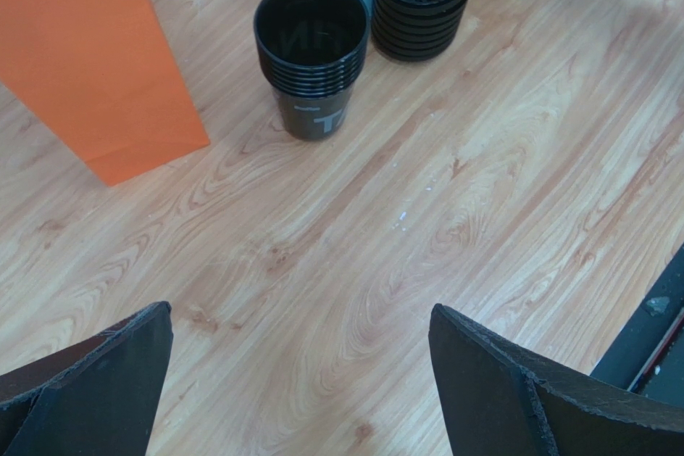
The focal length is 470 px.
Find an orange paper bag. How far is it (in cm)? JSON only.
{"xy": [74, 48], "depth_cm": 31.3}
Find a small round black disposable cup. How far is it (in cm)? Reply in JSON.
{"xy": [309, 26], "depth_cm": 40.9}
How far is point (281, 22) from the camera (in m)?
0.39
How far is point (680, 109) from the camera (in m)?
0.47
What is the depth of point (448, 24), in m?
0.44
